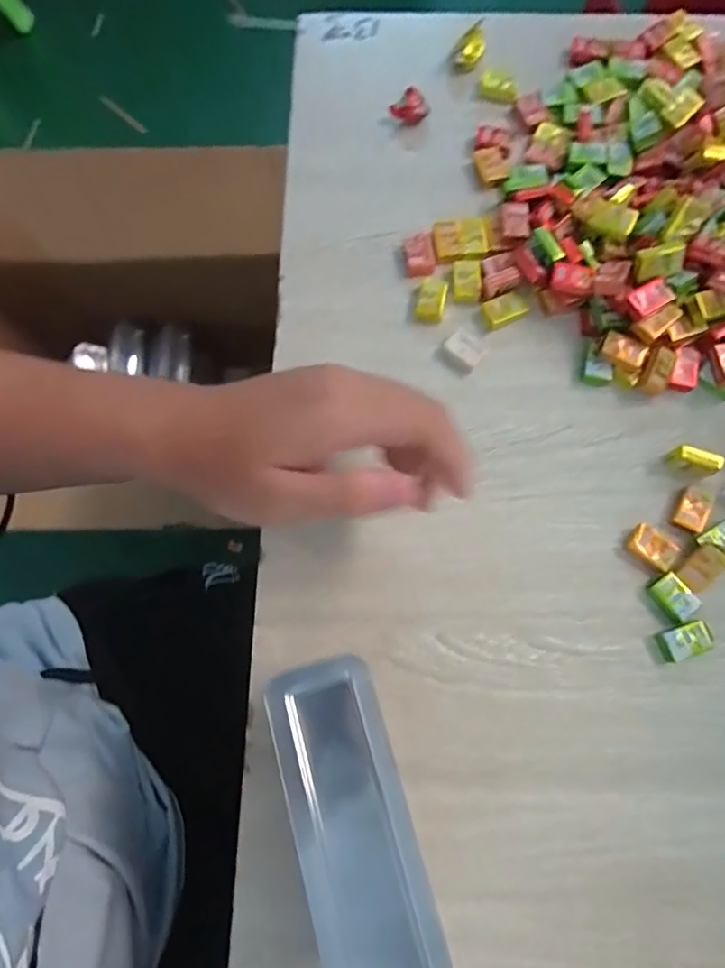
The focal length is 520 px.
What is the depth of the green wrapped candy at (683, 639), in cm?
28.9
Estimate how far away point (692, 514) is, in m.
0.302
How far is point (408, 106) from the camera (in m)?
0.367
